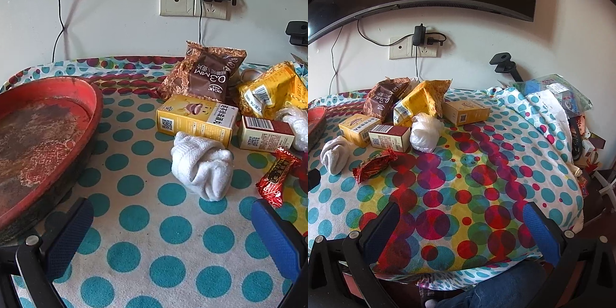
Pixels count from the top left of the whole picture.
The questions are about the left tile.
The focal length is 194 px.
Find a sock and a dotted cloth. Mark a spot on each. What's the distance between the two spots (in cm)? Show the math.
Sock: at (202, 173), depth ~ 14.7 cm
Dotted cloth: at (143, 226), depth ~ 14.0 cm
Gap across the image ~ 6.2 cm
Depth gap = 14.7 - 14.0 = 0.7 cm
Total distance = sqrt(gap across the image**2 + depth gap**2) = sqrt(6.2**2 + 0.7**2) = 6.2 cm
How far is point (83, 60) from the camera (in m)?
0.392
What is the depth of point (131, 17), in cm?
40.3
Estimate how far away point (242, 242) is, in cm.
12.8
